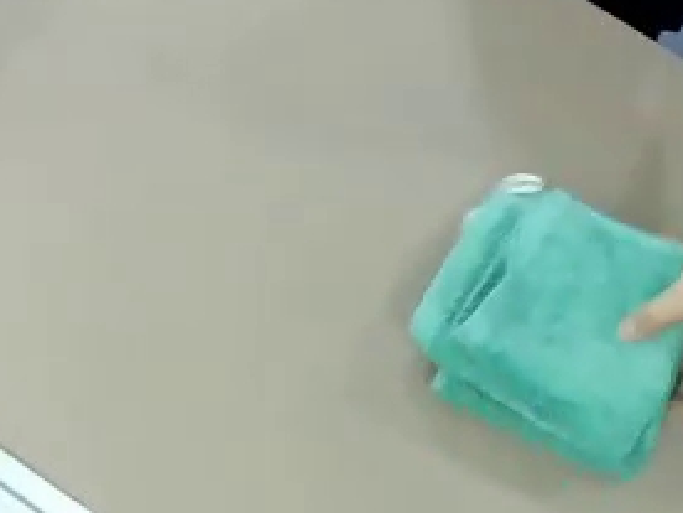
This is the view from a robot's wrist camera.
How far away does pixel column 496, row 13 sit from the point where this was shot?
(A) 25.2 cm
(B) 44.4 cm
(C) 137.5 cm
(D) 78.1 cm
(D)

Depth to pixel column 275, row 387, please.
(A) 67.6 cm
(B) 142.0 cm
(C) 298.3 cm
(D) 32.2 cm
(A)

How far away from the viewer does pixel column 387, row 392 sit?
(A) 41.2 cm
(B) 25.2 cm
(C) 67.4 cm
(C)

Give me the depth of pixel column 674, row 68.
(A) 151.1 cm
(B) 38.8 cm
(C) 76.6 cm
(C)

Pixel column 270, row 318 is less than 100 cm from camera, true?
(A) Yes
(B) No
(A)

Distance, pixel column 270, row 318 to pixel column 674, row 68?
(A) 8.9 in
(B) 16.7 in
(B)

